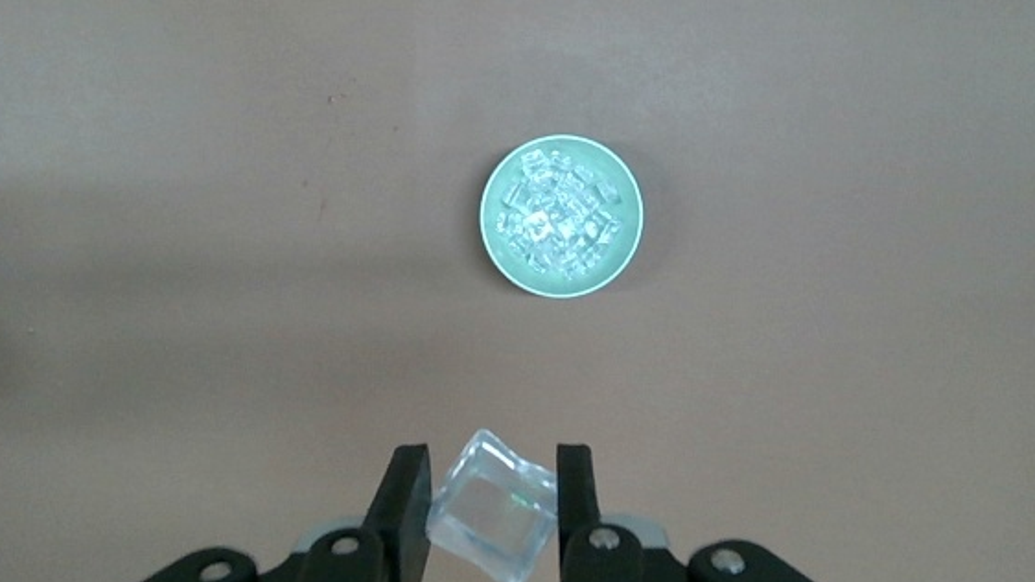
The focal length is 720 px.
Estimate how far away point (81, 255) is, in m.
0.624
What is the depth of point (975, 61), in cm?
64.3
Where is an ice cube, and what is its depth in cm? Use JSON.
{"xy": [492, 511], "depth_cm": 16.4}
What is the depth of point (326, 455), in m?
0.653
